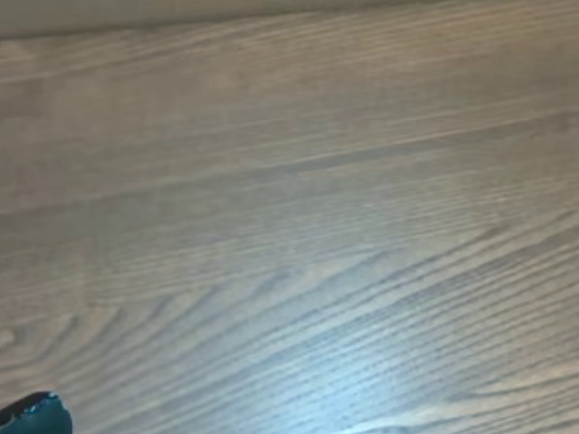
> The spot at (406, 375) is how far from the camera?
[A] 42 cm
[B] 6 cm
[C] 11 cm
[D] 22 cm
A
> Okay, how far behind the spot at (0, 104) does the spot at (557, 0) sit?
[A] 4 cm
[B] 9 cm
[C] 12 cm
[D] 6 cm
C
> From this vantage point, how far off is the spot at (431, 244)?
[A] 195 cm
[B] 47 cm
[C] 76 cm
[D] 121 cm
B
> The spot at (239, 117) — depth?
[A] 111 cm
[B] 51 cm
B
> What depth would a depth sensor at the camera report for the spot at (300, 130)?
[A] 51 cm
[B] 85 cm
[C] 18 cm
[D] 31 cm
A
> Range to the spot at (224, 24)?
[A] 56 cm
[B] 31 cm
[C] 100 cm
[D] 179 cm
A
